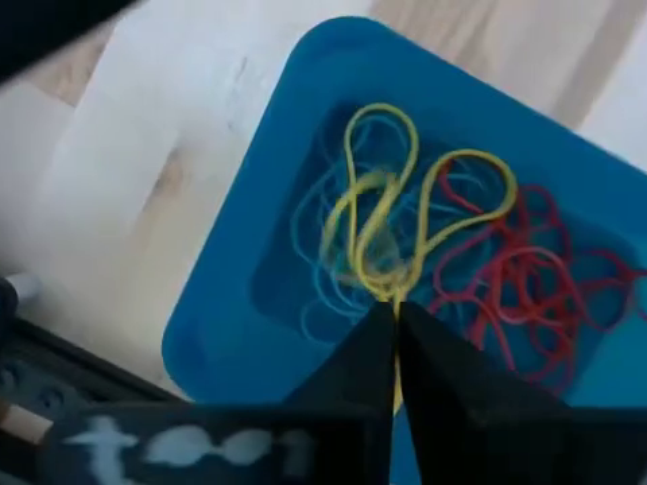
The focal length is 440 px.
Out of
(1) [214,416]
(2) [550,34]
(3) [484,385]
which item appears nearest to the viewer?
(1) [214,416]

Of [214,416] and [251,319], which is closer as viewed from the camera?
[214,416]

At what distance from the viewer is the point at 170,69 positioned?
0.620 feet

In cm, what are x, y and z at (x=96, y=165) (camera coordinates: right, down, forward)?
(-9.7, -3.3, 19.6)

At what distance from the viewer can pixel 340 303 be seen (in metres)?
0.203

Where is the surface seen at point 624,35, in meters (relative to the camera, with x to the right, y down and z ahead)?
(0.133, -0.091, 0.181)

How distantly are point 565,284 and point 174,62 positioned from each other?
20.3cm

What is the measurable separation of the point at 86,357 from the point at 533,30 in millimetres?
247

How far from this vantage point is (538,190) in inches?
7.63

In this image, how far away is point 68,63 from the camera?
0.190 metres

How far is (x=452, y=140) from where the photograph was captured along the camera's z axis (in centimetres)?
19.2

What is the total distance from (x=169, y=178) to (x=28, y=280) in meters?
0.078

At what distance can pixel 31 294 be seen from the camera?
20.3cm

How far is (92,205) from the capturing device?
0.651ft

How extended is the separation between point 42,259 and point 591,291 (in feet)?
0.834

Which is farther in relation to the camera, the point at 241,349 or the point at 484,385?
the point at 241,349

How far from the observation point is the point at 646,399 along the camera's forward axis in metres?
0.208
